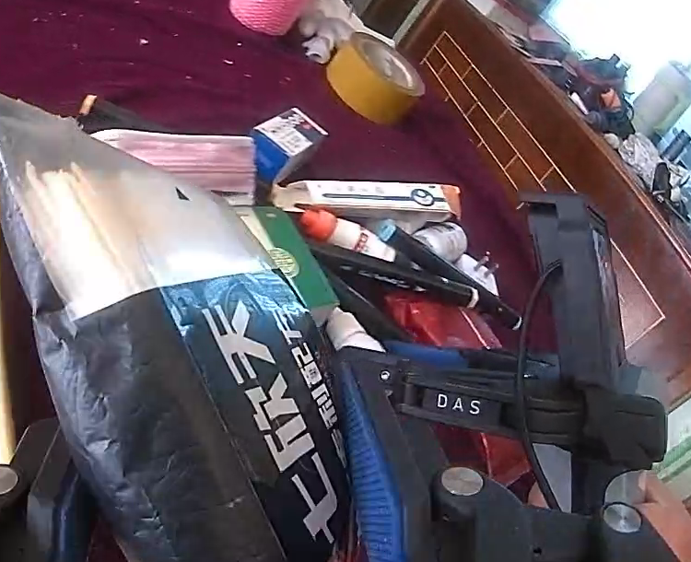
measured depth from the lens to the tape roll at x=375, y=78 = 0.58 metres.
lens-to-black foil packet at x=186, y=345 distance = 0.08 metres.
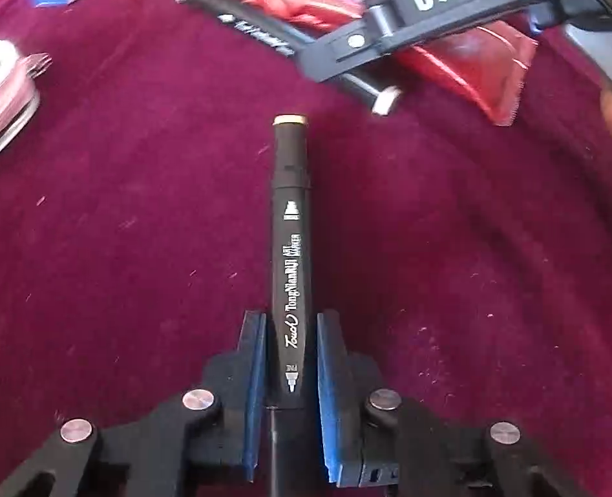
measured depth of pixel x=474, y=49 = 0.17 metres.
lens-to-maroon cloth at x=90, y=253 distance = 0.14 metres.
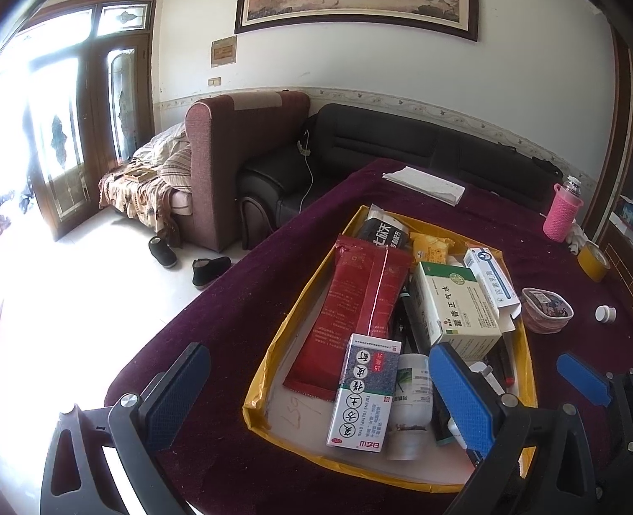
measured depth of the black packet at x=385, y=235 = 0.29 metres.
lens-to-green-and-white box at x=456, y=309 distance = 0.21 metres.
